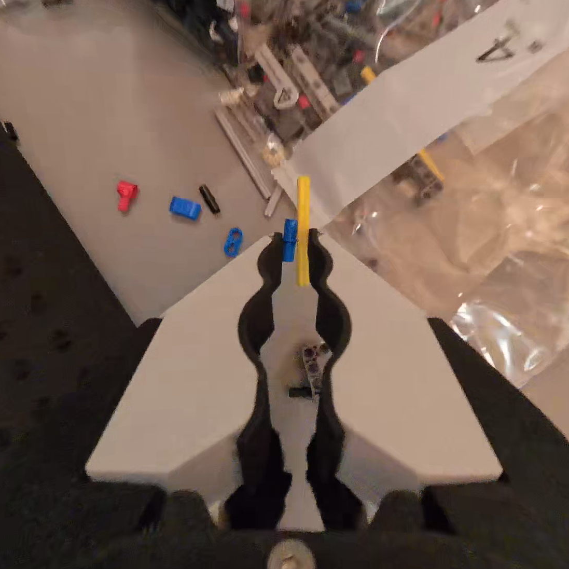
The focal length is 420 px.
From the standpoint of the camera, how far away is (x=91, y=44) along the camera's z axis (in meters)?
0.234

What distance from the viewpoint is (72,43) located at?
0.766 feet

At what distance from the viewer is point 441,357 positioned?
0.275 ft

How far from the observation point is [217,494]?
0.072m

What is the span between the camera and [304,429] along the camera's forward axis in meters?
0.221

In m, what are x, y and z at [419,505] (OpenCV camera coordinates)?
(0.019, 0.031, 0.059)

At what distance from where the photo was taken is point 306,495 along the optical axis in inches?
8.58

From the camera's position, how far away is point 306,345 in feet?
0.731

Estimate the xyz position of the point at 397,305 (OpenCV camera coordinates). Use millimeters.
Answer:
(27, 5, 98)

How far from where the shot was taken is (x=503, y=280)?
0.736 ft

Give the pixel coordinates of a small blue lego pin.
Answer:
(289, 239)
